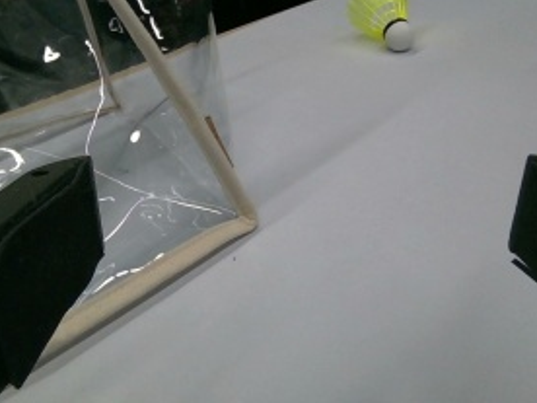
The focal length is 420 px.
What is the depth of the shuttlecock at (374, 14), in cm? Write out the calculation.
Real size ≈ 6.0 cm
Opposite edges: (349, 19), (406, 9)
Size in pixels = √((406 − 349)² + (19 − 9)²) = 58 px
Distance = focal length × real size / size in pixels = 420 × 6.0 / 58 = 43.4 cm
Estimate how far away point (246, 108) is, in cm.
34.5
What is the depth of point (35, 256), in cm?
6.9
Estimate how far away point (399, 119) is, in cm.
29.2
